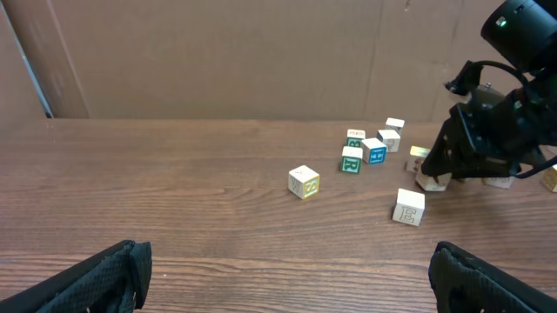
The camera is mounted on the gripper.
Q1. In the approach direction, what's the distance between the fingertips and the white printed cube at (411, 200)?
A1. 20.9 centimetres

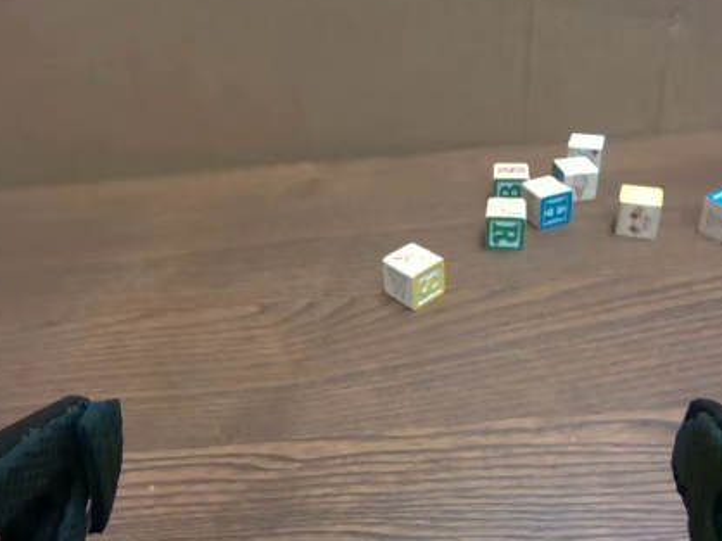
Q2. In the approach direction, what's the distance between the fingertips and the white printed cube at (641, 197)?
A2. 33.0 centimetres

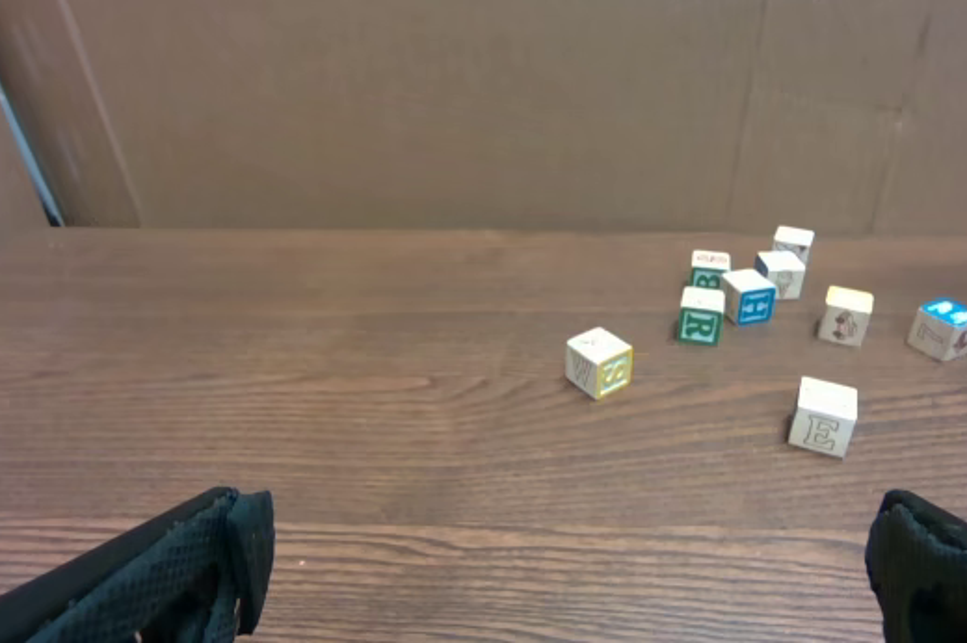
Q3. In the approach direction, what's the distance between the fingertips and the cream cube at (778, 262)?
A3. 38.7 centimetres

